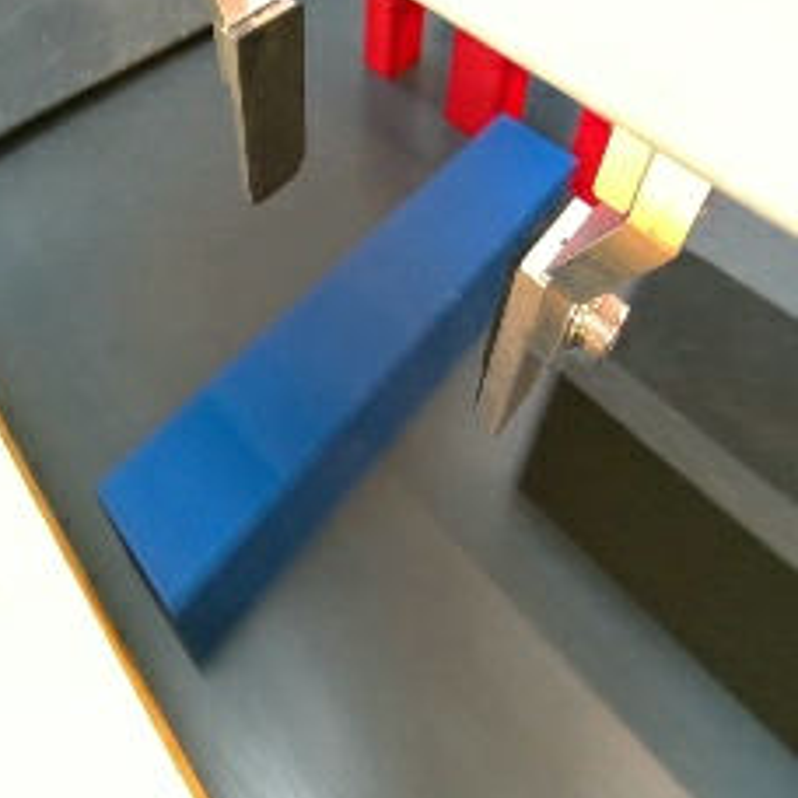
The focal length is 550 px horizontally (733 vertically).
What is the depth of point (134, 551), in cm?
14.2
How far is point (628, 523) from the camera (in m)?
0.160
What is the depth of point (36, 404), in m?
0.209
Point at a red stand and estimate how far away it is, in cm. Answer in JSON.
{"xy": [393, 22], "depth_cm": 30.4}
